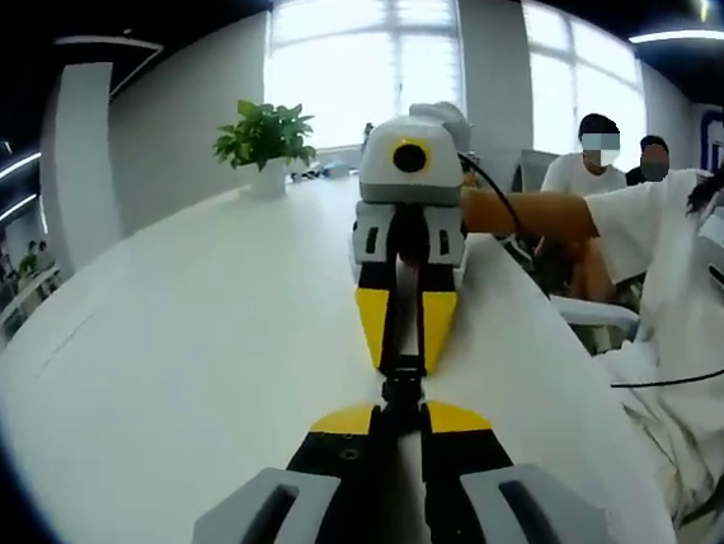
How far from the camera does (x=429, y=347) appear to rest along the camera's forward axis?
14.3 cm

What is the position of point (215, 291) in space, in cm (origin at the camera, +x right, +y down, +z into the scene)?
(-15.7, 2.0, 25.6)

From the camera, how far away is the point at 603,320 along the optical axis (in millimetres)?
347

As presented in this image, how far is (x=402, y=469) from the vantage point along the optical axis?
91mm

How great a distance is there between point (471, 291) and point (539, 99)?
259.5 cm

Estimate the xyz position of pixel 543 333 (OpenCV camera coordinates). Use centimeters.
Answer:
(12.4, 4.2, 15.1)

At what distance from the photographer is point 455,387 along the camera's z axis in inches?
5.06

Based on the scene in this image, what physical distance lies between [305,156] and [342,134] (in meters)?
1.42

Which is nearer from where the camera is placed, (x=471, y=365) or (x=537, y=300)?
(x=471, y=365)

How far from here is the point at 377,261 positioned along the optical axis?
7.02 inches

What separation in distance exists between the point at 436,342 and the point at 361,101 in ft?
7.62

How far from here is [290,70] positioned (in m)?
1.82

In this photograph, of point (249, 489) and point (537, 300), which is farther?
point (537, 300)

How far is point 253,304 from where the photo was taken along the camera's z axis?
0.740ft

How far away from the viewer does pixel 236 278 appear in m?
0.28

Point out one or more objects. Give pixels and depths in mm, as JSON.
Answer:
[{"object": "potted plant", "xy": [266, 139], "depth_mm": 770}, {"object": "dark buckle", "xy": [403, 374], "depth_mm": 136}]

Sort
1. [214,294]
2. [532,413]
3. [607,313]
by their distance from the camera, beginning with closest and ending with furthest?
[532,413], [214,294], [607,313]
